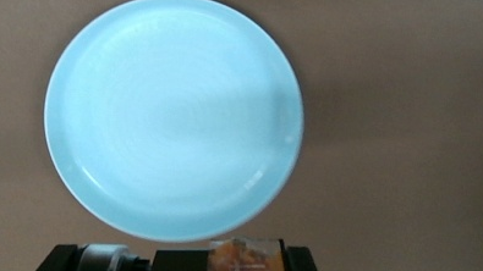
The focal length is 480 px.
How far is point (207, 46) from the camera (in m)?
0.341
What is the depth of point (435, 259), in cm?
40.5
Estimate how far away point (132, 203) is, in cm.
36.8
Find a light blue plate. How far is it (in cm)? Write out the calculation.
Pixel: (173, 110)
Opposite edges: (44, 118), (302, 118)
Apparent size = 302 - 44 = 258 px
Real size ≈ 18.7 cm
Depth = focal length × real size / apparent size = 480 × 18.7 / 258 = 34.8 cm
